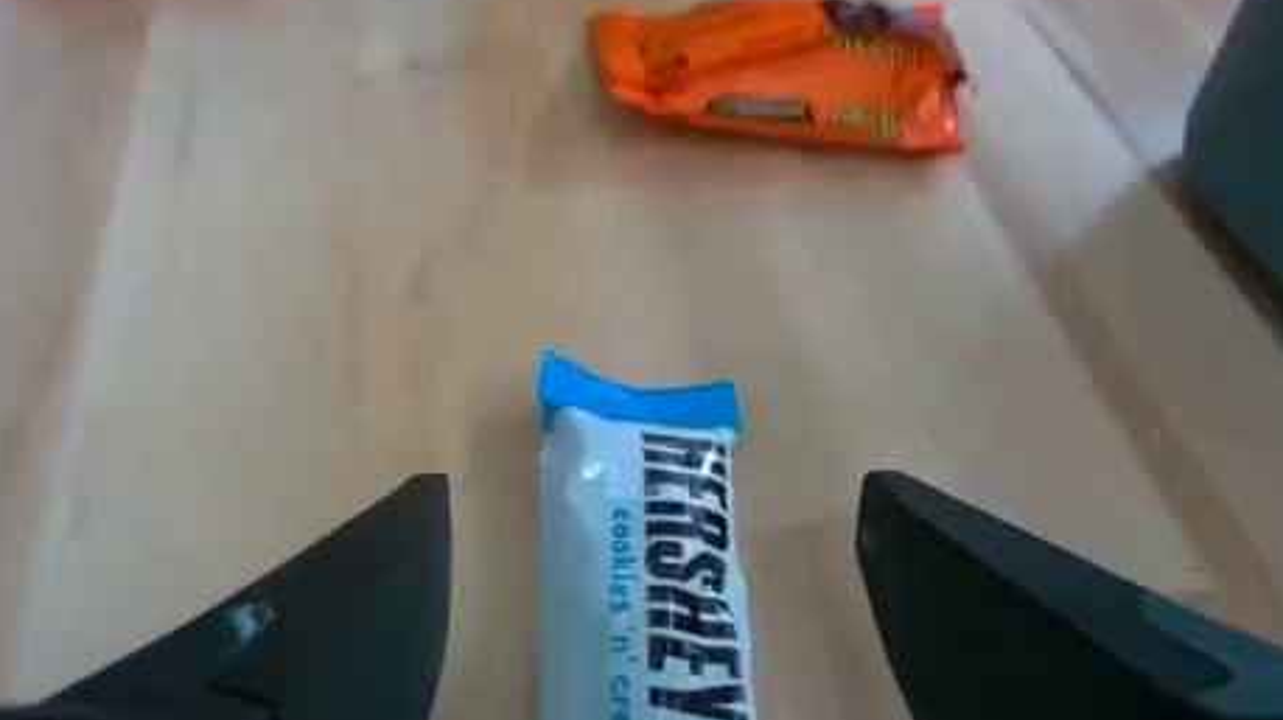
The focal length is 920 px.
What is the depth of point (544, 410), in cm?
14.6
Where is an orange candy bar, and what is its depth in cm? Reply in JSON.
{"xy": [827, 68], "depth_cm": 19.0}
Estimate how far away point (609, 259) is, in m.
0.175
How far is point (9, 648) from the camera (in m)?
0.121
